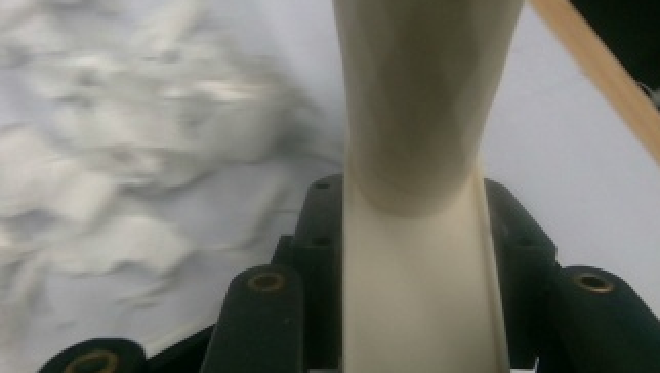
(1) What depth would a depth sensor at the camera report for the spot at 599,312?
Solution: Around 6.3 cm
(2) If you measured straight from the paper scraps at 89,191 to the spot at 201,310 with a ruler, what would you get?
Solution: Around 4.5 cm
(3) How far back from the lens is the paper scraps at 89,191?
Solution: Around 12.6 cm
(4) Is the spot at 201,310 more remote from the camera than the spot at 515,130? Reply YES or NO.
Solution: NO
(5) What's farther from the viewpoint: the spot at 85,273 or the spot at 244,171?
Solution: The spot at 244,171
